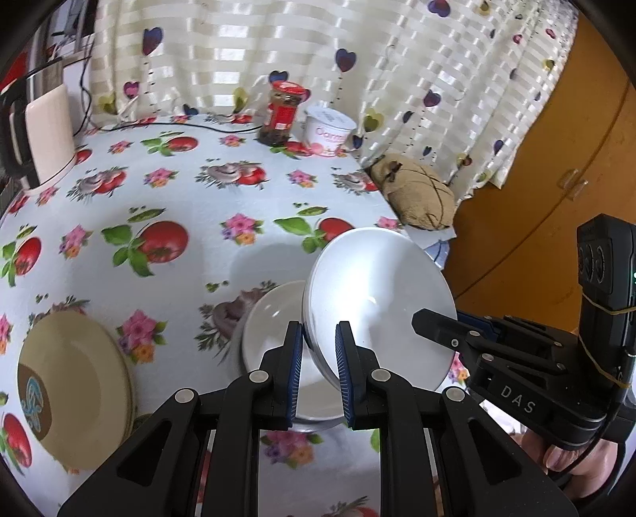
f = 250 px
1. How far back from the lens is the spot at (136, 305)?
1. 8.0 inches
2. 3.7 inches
1
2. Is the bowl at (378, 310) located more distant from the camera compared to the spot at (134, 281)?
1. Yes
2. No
2
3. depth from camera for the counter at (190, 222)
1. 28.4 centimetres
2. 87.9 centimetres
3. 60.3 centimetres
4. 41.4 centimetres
1
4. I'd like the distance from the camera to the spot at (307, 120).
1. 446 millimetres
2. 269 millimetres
1
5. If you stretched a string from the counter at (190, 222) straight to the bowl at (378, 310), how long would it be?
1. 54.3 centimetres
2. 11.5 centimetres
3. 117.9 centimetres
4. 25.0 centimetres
4
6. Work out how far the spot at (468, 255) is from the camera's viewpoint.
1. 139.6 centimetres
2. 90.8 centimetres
2
